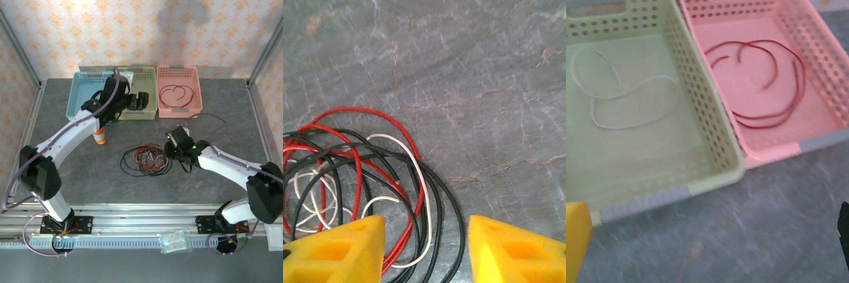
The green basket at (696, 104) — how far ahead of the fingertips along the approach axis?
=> roughly 27.8 centimetres
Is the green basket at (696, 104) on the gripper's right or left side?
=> left
